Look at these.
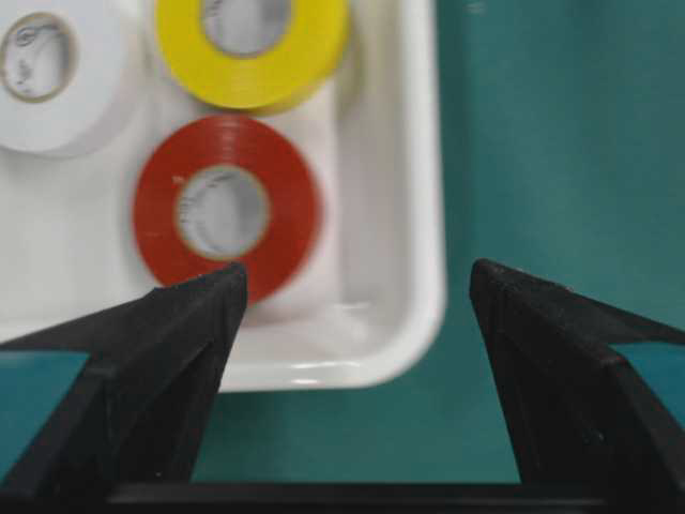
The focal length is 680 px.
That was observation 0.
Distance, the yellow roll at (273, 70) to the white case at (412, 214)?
about 80 millimeters

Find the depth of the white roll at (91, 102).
about 276 millimeters

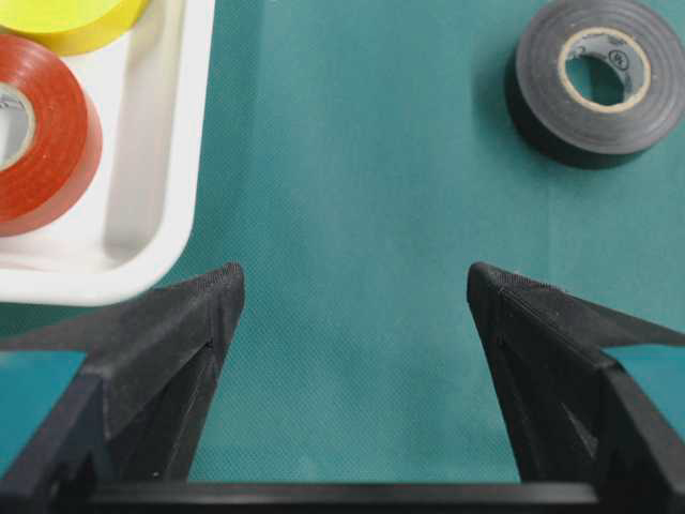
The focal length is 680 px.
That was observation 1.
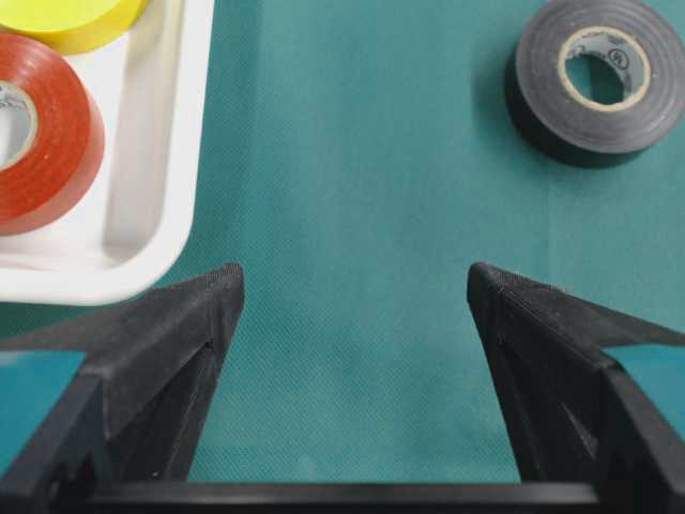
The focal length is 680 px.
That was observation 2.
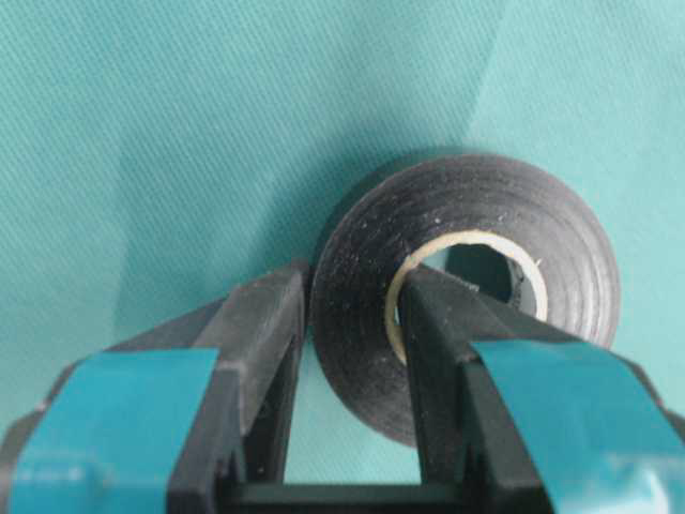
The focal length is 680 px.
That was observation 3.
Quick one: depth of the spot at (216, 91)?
about 156 millimeters

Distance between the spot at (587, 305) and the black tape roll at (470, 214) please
about 33 millimeters

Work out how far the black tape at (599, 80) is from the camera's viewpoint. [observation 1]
about 286 millimeters

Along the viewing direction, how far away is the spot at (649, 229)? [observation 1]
about 273 millimeters

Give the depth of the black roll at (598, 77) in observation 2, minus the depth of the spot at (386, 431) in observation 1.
37 millimeters

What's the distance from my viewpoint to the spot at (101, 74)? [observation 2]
about 277 millimeters

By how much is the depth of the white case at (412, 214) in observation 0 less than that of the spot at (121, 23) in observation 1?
44 millimeters

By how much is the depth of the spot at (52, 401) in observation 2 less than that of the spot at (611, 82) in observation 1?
197 millimeters

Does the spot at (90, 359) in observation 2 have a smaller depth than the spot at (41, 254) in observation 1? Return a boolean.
true

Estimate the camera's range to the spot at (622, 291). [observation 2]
about 266 millimeters

